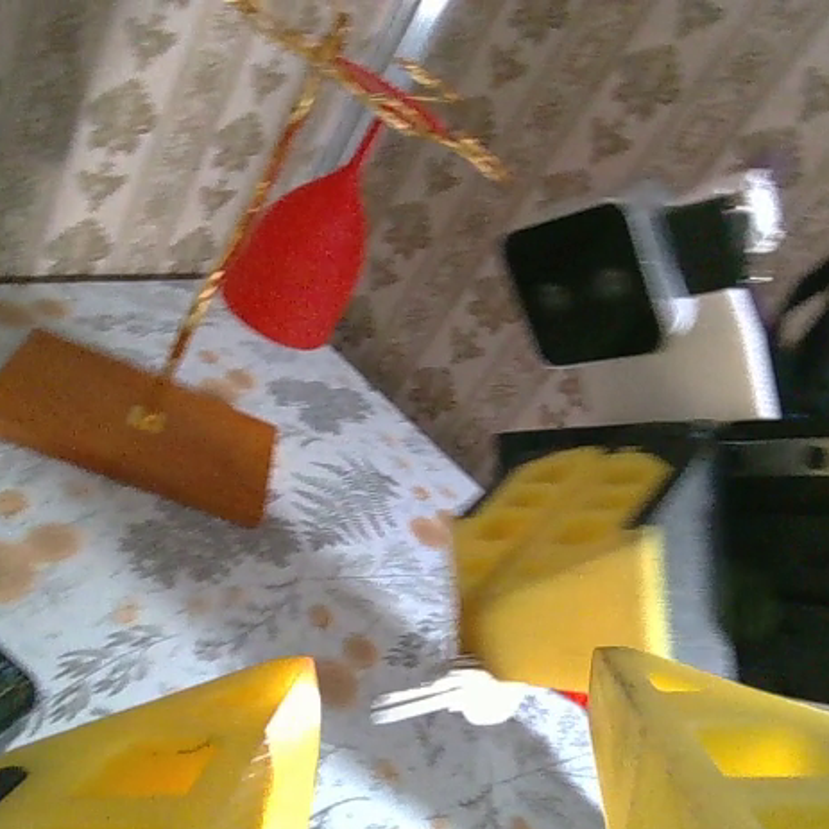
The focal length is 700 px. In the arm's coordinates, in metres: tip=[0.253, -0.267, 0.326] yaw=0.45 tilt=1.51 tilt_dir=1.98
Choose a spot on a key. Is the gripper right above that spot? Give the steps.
Key: pixel (462, 700)
Spot straight below the gripper: below the image
Error right in the image ≈ 0.021 m
Error up in the image ≈ 0.028 m
Image right, in the arm's axes = (cos(yaw), sin(yaw)) = (cos(0.45), sin(0.45)) = (0.900, 0.435)
Image up, in the arm's axes = (-sin(yaw), cos(yaw)) = (-0.435, 0.900)
Move = error right × image right + error up × image up = 0.021 × (0.900, 0.435) + 0.028 × (-0.435, 0.900) = (0.007, 0.034) m
Goal = tip + move = (0.253, -0.267) + (0.007, 0.034) = (0.260, -0.233) m
Distance to move = √(0.007² + 0.034²) = 0.035 m
Lined up (within 0.02 m)? 0.035 ≥ 0.02, so no
